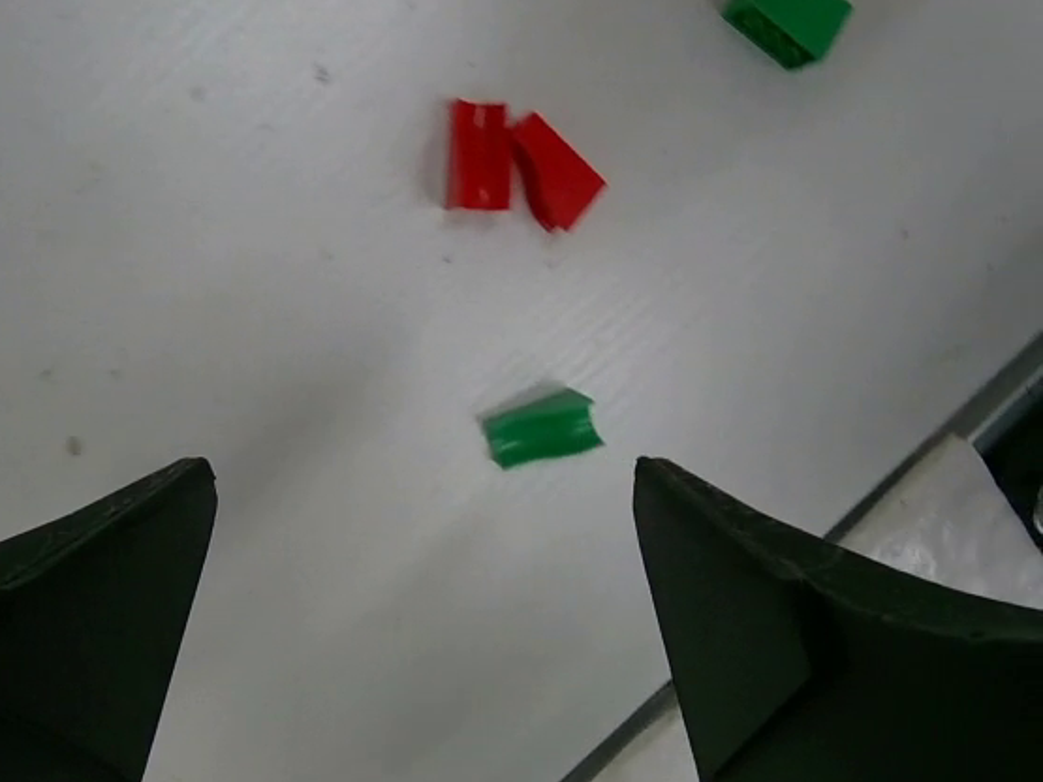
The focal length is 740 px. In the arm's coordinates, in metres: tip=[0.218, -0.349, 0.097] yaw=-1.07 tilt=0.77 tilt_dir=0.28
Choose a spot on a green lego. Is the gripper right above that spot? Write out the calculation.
Green lego: pixel (790, 25)
Where the gripper would land: (372, 409)
Gap right in the picture ≈ 0.127 m
Gap up in the picture ≈ 0.116 m
Picture right, in the arm's axes = (cos(yaw), sin(yaw)) = (cos(-1.07), sin(-1.07)) = (0.480, -0.877)
Picture up, in the arm's axes = (-sin(yaw), cos(yaw)) = (0.877, 0.480)
Move = gap right × picture right + gap up × picture up = 0.127 × (0.480, -0.877) + 0.116 × (0.877, 0.480) = (0.163, -0.056) m
Target = tip + move = (0.218, -0.349) + (0.163, -0.056) = (0.381, -0.405) m
Length of the move = √(0.163² + (-0.056)²) = 0.172 m
Lined up (within 0.02 m)? 0.172 ≥ 0.02, so no
